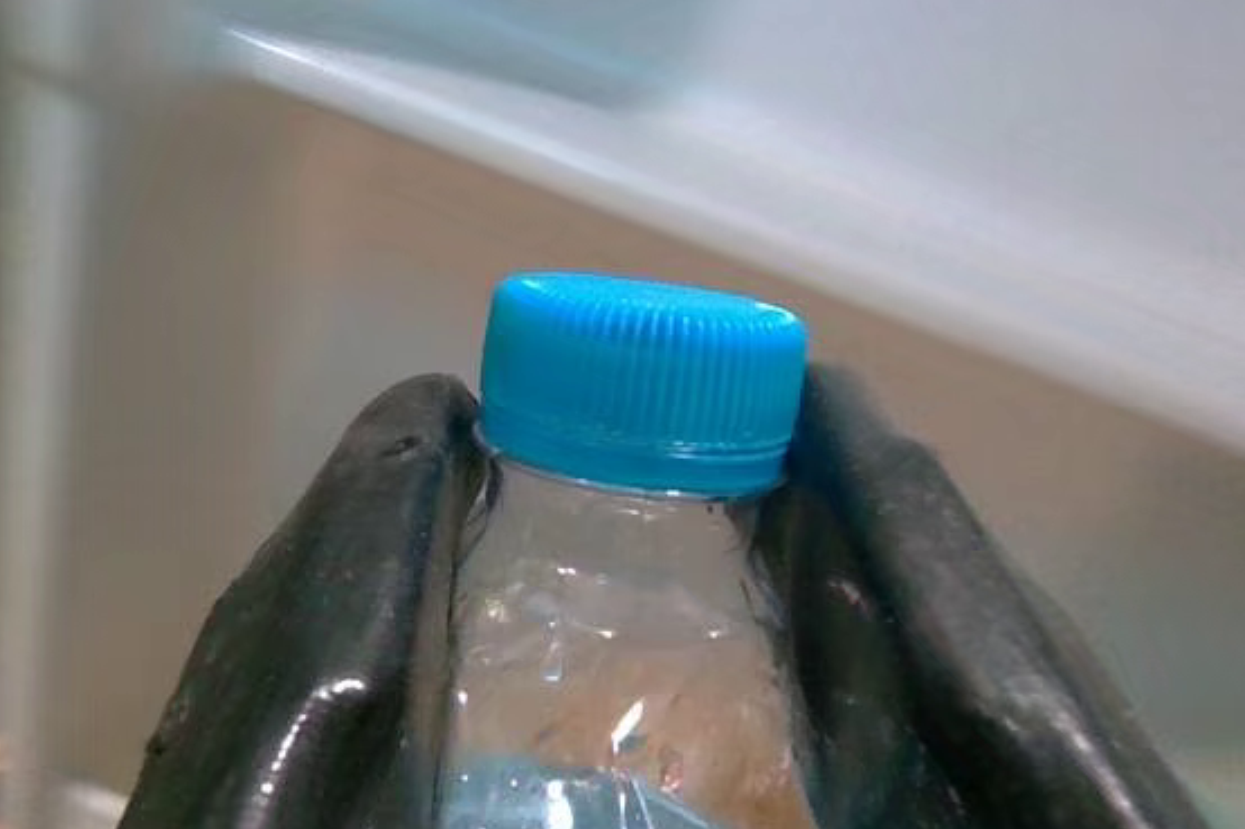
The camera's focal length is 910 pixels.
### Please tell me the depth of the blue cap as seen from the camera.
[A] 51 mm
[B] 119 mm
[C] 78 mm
[C] 78 mm

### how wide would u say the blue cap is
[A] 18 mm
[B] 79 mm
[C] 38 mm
[A] 18 mm

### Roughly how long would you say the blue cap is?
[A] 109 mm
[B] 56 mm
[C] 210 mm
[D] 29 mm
[D] 29 mm

